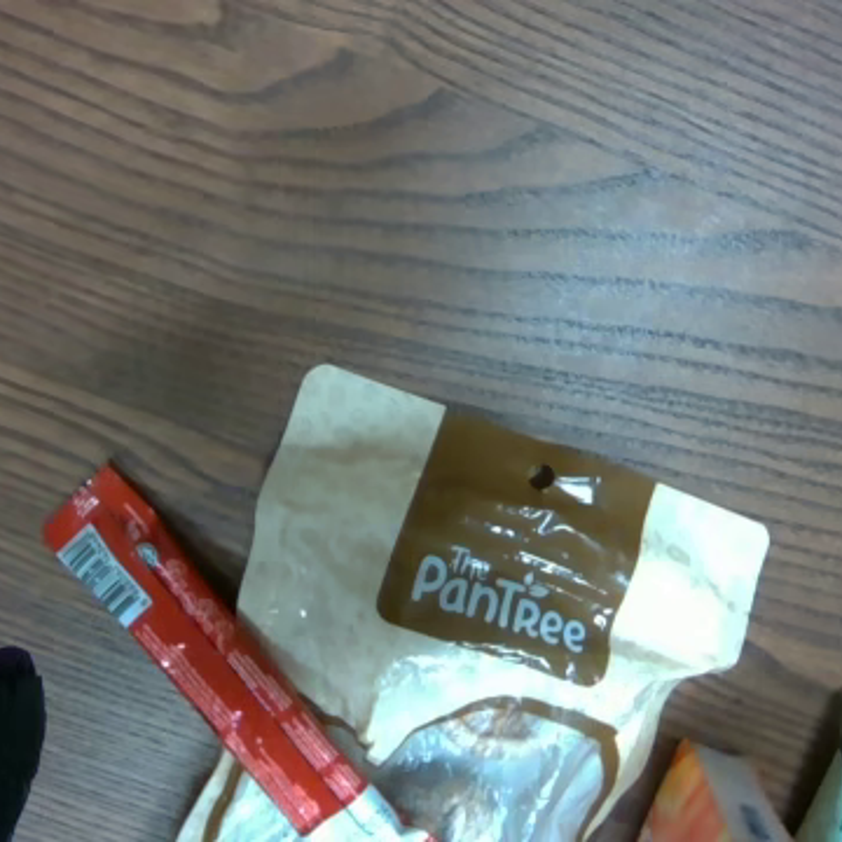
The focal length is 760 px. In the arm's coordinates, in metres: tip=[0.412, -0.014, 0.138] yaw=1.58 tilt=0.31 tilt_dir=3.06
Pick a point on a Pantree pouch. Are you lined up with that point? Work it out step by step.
Pantree pouch: at (492, 588)
Where the gripper would land: (414, 475)
Gap right in the picture: about 0.023 m
Gap up in the picture: about -0.032 m
Picture right, in the arm's axes = (cos(yaw), sin(yaw)) = (cos(1.58), sin(1.58)) = (-0.009, 1.000)
Picture up, in the arm's axes = (-sin(yaw), cos(yaw)) = (-1.000, -0.009)
Move = gap right * picture right + gap up * picture up = 0.023 * (-0.009, 1.000) + (-0.032) * (-1.000, -0.009) = (0.032, 0.023) m
Goal = tip + move = (0.412, -0.014) + (0.032, 0.023) = (0.444, 0.009) m
Distance to move = sqrt(0.032^2 + 0.023^2) = 0.039 m
Lined up (within 0.02 m)? 0.039 >= 0.02, so no
